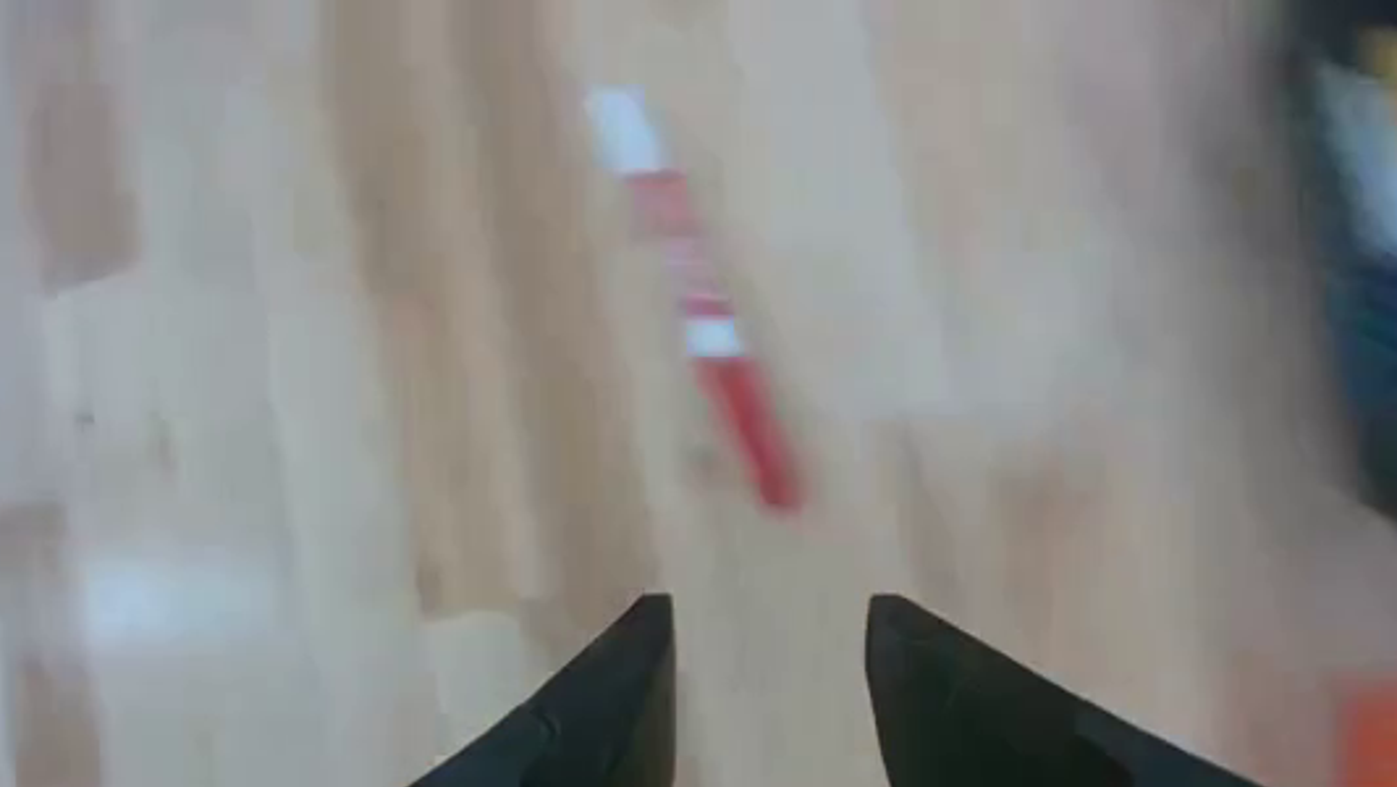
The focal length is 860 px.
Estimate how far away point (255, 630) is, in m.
0.292
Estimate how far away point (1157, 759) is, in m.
0.064
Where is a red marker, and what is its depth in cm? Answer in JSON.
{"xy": [729, 371], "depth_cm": 25.4}
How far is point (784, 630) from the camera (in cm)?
24.6
